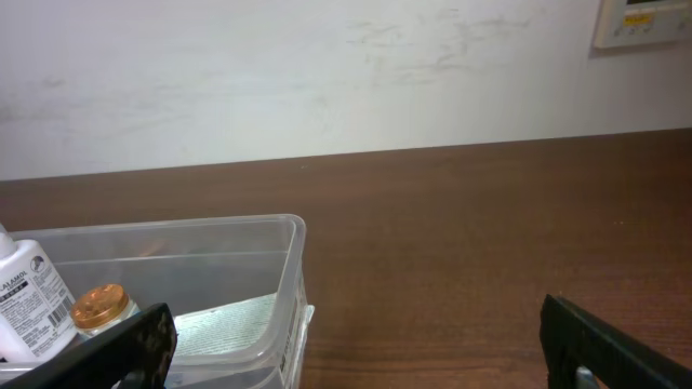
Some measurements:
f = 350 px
do i go right to grab the gold-lidded jar @ (104,307)?
=> No.
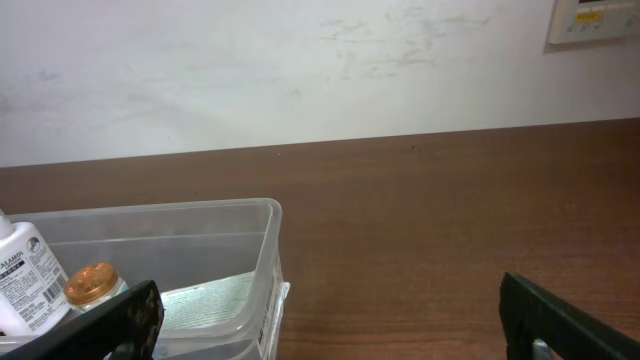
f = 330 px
do i go right to grab the gold-lidded jar @ (94,284)?
=> No.
